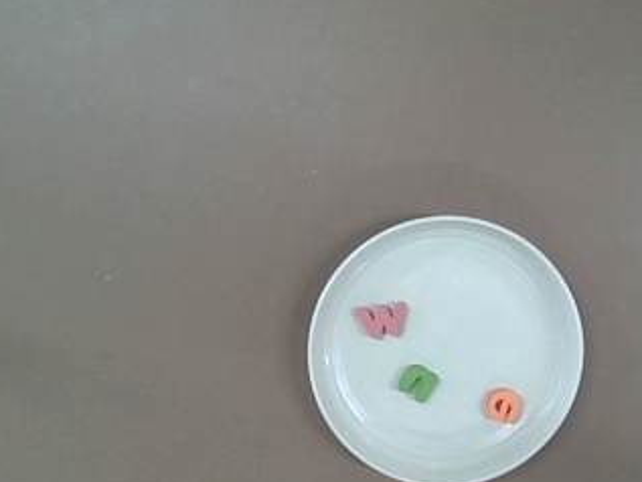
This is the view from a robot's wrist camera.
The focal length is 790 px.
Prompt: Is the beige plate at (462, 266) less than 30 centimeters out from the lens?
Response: Nope.

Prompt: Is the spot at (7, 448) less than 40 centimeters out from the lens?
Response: Nope.

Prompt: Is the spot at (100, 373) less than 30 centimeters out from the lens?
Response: Nope.

